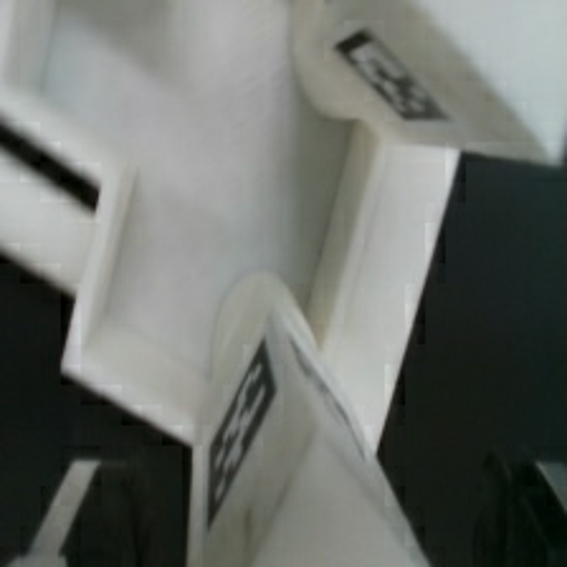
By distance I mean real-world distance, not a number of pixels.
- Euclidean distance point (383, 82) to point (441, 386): 9.8 centimeters
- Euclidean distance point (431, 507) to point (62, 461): 14.2 centimeters
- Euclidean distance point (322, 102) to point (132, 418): 9.0 centimeters
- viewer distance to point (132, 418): 14.1 centimeters
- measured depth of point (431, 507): 16.7 centimeters
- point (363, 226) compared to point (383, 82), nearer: point (383, 82)
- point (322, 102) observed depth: 13.2 centimeters
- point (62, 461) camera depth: 13.8 centimeters
